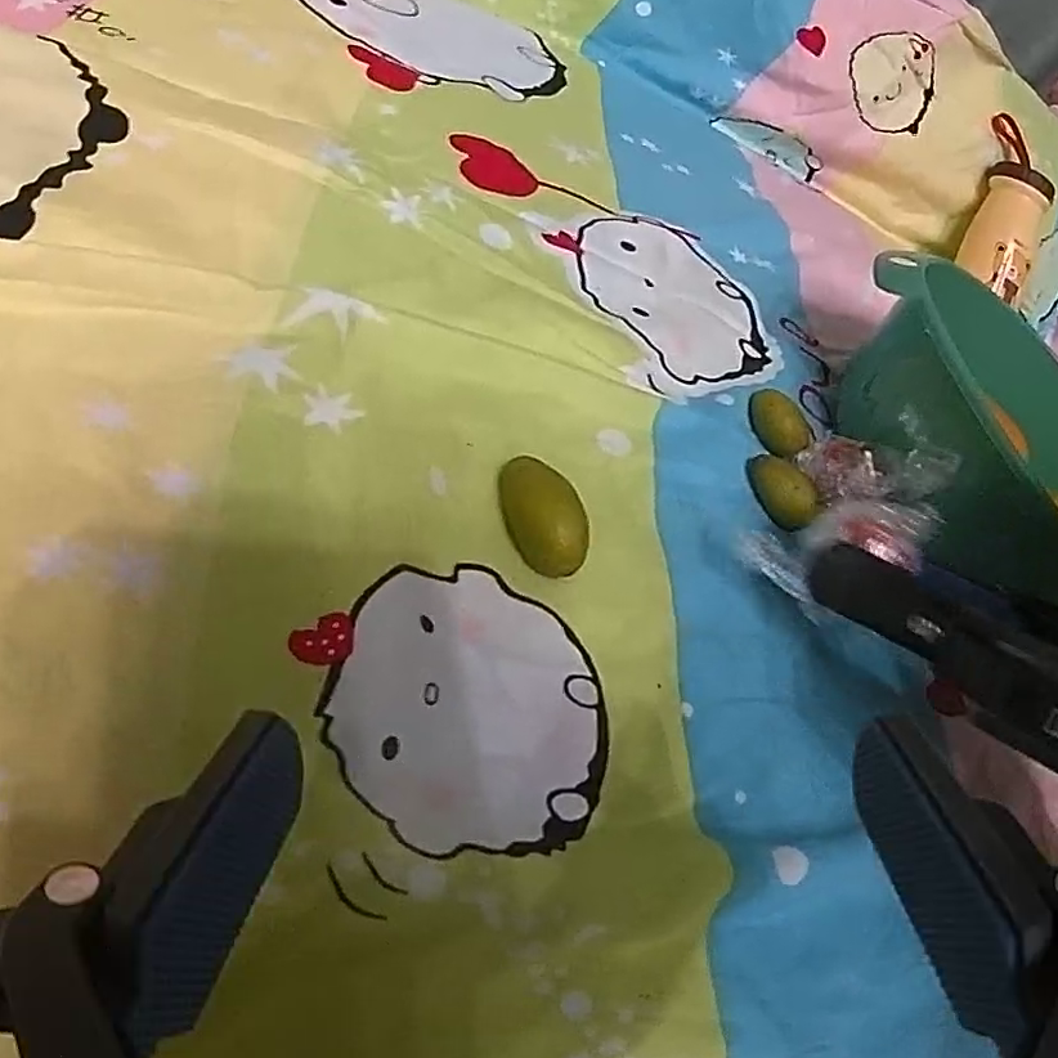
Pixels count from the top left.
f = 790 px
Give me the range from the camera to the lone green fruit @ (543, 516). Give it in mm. Somewhere near 193 millimeters.
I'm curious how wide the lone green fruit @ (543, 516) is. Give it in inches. Approximately 0.8 inches.
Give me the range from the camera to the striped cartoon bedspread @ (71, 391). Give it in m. The striped cartoon bedspread @ (71, 391) sits about 0.146 meters away.
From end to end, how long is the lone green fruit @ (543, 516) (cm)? About 3.3 centimeters, I think.
